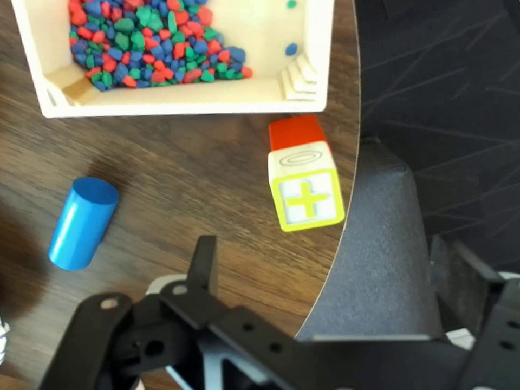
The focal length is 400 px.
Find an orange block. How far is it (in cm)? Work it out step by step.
Location: (296, 132)
Edges: (269, 136), (321, 127)
Span in pixels = √((321 - 269)² + (136 - 127)²) = 53 px
Real span ≈ 3.1 cm
Distance = focal length · real span / span in pixels = 400 · 3.1 / 53 = 23.4 cm
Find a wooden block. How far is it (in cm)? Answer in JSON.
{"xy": [309, 195], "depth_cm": 19.0}
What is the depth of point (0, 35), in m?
0.229
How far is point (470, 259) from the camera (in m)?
0.134
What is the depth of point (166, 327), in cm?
11.2
